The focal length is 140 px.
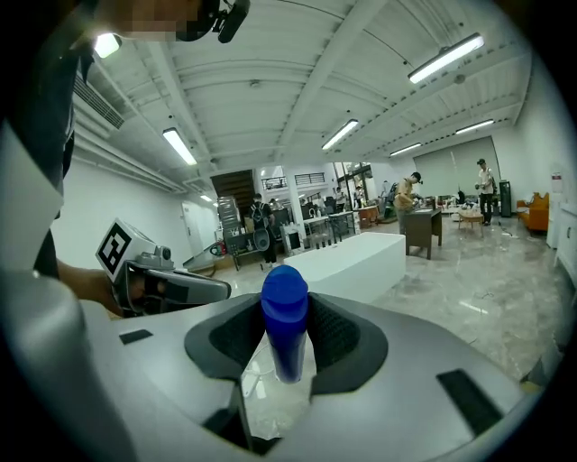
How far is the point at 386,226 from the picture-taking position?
4.27 m

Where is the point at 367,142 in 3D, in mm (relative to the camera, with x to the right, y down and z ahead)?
(2582, -2779, 3654)

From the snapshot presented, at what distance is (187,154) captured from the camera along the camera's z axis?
1962 mm

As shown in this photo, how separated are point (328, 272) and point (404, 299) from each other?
1038 mm

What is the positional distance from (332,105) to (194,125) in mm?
2431

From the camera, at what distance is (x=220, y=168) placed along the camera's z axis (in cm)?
351.6

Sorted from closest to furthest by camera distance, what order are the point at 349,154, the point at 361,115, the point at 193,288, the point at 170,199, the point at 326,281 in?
the point at 193,288
the point at 326,281
the point at 361,115
the point at 170,199
the point at 349,154

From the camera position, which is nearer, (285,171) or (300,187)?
(285,171)

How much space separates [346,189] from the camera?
16.694 feet

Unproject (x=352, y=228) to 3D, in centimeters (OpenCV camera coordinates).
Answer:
(228.1, 5.6, 460.8)

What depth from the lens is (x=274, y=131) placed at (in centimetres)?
264.6

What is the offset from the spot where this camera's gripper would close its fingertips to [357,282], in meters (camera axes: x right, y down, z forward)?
(0.672, 0.483, 1.069)

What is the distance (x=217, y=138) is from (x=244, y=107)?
957 millimetres

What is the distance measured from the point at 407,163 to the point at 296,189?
427.4 centimetres

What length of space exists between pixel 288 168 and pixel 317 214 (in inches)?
70.48

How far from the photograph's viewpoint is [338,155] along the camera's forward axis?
458.1 cm

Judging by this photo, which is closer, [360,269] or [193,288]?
[193,288]

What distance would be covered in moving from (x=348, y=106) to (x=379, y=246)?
2.67 metres

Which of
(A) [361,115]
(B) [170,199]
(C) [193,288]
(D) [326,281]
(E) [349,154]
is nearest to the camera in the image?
(C) [193,288]

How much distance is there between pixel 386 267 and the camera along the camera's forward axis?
132.2 cm

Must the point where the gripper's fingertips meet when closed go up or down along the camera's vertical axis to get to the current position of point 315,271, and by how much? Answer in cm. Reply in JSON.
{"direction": "down", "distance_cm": 35.1}

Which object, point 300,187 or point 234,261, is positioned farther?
point 300,187

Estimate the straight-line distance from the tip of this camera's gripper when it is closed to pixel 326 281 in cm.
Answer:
108.1

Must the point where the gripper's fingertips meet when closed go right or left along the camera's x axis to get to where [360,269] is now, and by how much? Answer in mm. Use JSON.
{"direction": "right", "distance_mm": 692}

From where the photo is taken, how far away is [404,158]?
380.2 centimetres

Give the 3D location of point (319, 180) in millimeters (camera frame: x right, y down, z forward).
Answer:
(1222, -1808, 5093)

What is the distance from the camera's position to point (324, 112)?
219.9 cm
